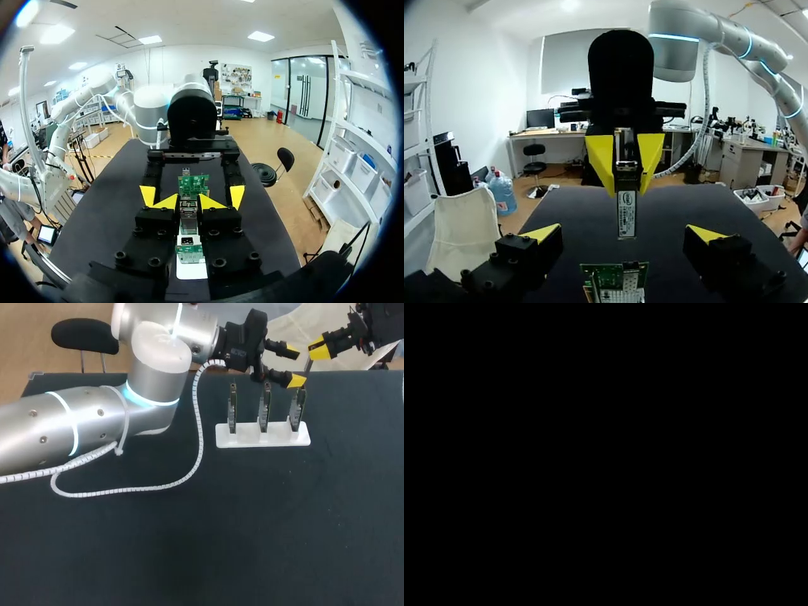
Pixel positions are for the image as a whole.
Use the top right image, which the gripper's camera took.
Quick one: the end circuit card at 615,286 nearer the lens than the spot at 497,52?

yep

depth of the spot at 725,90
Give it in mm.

2430 millimetres

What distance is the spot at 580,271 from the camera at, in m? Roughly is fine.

0.26 metres

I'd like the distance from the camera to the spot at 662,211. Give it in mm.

439 millimetres

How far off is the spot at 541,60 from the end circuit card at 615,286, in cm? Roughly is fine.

341 centimetres

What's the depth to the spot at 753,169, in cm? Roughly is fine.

139 centimetres

